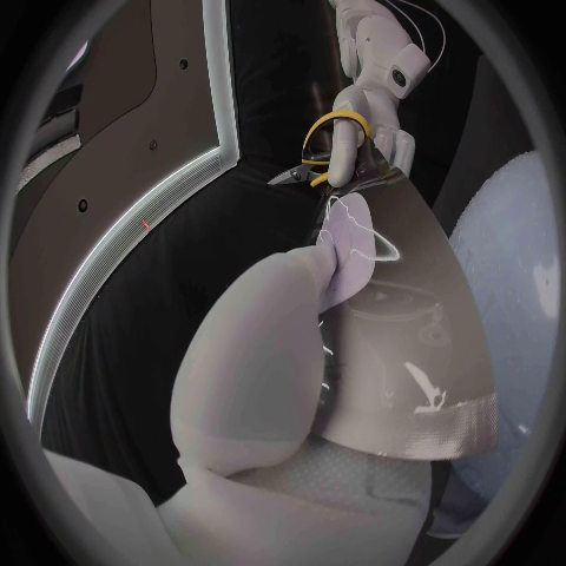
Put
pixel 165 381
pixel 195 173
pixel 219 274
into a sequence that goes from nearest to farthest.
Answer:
pixel 165 381 → pixel 219 274 → pixel 195 173

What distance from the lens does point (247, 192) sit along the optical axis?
3.840 ft

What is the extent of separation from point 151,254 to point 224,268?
646mm

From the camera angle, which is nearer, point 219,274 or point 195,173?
point 219,274

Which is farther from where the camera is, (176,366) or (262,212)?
(262,212)

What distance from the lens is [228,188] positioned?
1.24 m

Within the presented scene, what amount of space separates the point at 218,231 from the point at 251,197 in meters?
0.35

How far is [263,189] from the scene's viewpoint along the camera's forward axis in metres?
1.18

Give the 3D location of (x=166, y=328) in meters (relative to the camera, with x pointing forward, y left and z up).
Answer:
(0.652, 0.585, -0.176)

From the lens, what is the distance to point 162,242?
95.2 cm

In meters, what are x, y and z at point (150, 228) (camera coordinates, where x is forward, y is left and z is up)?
(0.995, 1.092, 0.362)

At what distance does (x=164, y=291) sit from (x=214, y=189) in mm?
868

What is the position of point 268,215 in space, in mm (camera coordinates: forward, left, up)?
(1016, 111, 365)

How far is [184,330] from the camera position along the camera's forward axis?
25.53 inches

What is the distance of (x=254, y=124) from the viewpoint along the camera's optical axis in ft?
3.71

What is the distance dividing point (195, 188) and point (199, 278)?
857 millimetres

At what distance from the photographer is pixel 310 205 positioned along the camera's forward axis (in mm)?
1051

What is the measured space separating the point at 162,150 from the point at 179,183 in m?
0.27

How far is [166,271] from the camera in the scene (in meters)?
0.82

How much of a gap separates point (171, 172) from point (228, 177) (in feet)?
1.73

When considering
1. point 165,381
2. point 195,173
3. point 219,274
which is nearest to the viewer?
point 165,381

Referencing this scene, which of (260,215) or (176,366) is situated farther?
(260,215)

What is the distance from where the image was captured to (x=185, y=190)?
1137mm
